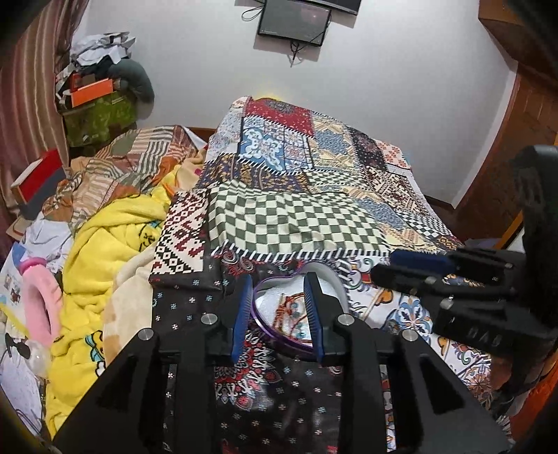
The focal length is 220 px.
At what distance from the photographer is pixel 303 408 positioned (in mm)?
135

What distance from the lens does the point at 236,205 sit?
0.289 metres

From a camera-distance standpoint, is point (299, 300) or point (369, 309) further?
point (369, 309)

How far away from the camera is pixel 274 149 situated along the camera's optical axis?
1.818 ft

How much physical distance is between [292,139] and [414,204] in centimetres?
44.3

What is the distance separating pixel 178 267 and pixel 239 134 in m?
0.431

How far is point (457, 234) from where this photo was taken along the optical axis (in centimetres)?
163.3

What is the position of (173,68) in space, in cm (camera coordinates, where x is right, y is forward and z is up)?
(-71.4, 102.5, 105.1)

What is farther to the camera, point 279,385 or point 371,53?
point 371,53

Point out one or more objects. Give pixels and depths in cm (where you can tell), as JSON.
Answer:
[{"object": "heart-shaped tin", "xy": [289, 308], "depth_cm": 18.9}, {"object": "red box", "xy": [37, 175]}, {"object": "patterned bedspread", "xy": [300, 224], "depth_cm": 29.4}, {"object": "yellow blanket", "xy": [115, 237], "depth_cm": 27.9}, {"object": "wooden door", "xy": [506, 157]}]

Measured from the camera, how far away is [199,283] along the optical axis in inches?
8.05

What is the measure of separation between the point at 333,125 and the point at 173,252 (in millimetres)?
711

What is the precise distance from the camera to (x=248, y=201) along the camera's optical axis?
0.302 meters

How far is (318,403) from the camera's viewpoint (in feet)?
0.463

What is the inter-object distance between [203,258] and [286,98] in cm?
136.7

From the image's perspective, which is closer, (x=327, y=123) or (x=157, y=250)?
(x=157, y=250)

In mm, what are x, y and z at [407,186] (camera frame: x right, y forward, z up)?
(453, 660, 138)

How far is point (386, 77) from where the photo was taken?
108.8 centimetres
